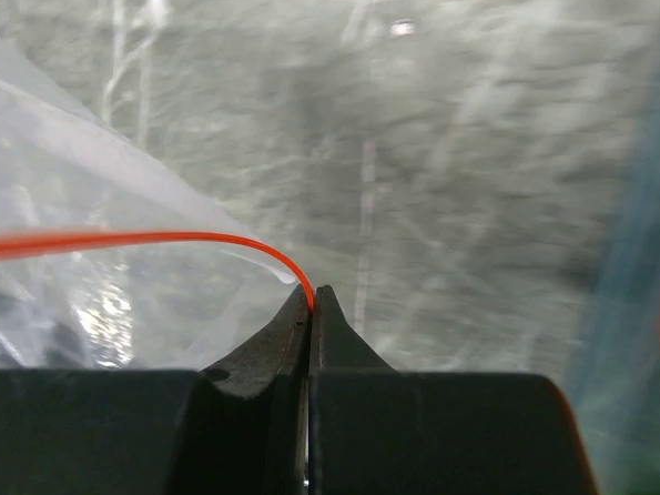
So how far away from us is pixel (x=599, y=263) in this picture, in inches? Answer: Its depth is about 6.1 in.
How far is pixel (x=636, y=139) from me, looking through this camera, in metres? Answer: Roughly 0.134 m.
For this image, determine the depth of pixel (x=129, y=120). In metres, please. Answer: Approximately 0.243 m.
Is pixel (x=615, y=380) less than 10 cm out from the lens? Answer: No.
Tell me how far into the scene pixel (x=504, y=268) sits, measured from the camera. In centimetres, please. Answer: That's 17.2 cm.
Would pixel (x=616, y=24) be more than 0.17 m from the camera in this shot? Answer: No.
